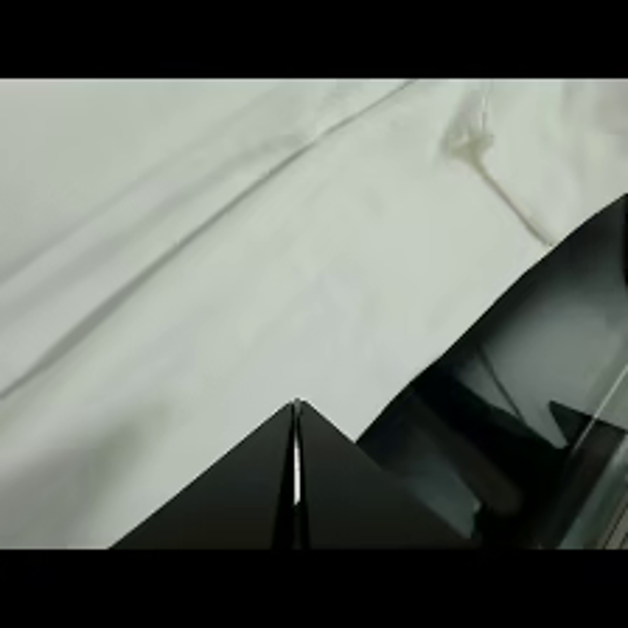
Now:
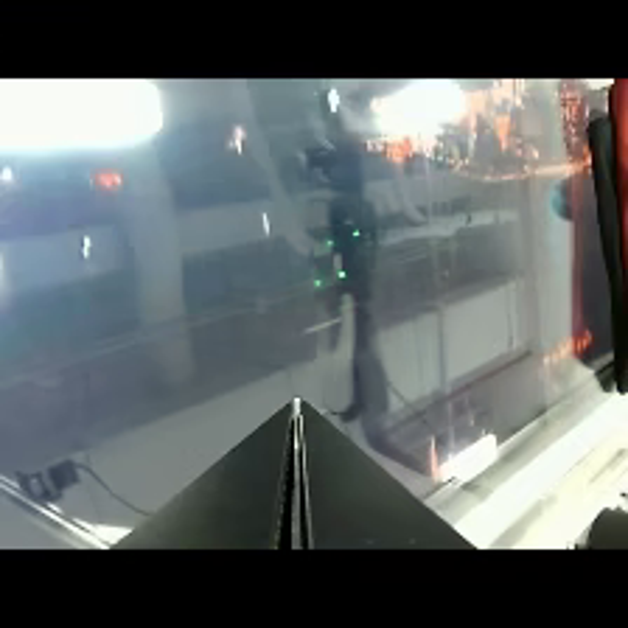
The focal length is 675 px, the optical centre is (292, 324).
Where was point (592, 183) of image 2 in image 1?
out of view
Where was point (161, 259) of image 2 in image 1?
out of view
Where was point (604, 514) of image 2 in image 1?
out of view
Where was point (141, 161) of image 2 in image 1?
out of view
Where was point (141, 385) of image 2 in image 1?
out of view
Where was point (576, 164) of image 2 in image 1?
out of view
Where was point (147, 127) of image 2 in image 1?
out of view
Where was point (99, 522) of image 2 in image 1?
out of view
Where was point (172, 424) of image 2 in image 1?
out of view
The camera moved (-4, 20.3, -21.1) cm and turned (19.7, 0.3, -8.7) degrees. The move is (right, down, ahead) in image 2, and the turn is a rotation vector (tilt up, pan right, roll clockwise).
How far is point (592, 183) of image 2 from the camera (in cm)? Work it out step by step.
Same point in image 1: out of view, so can't triangulate
Depth by eye ≈ 73.3 cm
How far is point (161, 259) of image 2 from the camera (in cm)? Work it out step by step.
Same point in image 1: out of view, so can't triangulate
Depth by eye ≈ 36.5 cm
